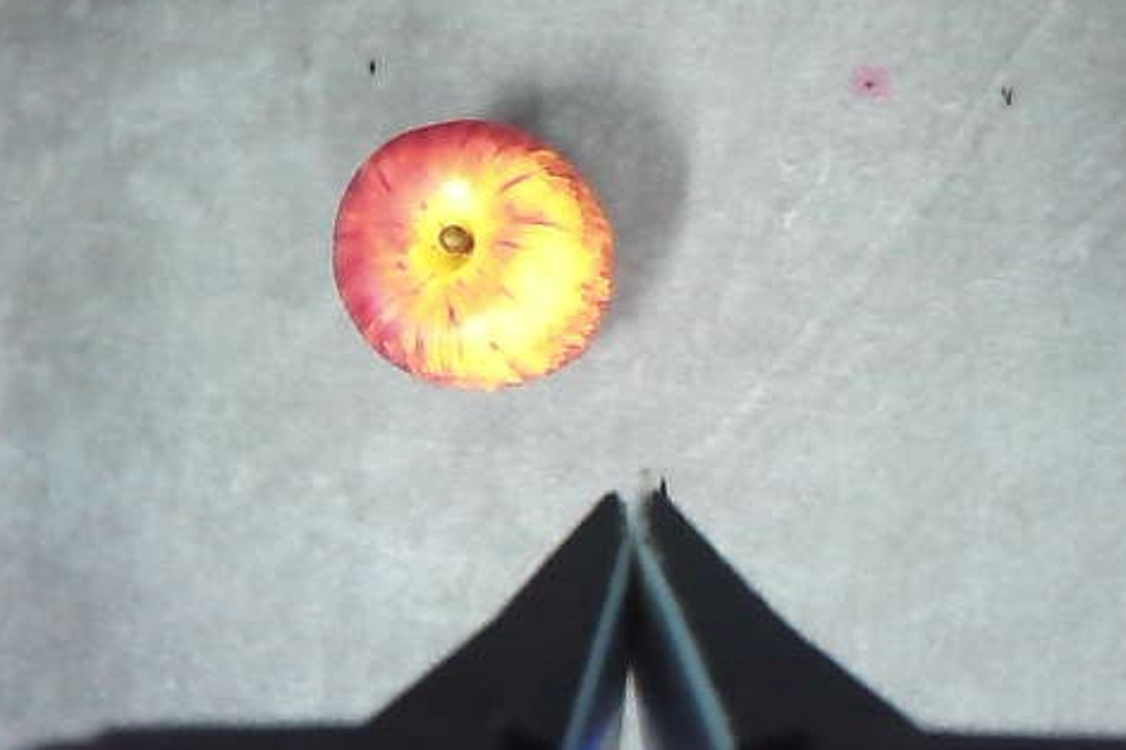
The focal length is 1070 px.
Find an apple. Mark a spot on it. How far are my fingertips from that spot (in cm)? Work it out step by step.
Where the fingertips would meet: at (637, 519), depth ≈ 13.4 cm
Apple: at (472, 242), depth ≈ 28.4 cm
Ahead = object depth - fingertip depth = 28.4 - 13.4 = 15.0 cm
Right of the fingertips ≈ -4.4 cm
Down from the fingertips ≈ -4.4 cm
Distance = √(ahead² + right² + down²) = √(15.0² + (-4.4)² + (-4.4)²) = 16.2 cm
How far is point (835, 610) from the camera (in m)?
0.317
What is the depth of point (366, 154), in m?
0.360
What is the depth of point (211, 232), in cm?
37.5
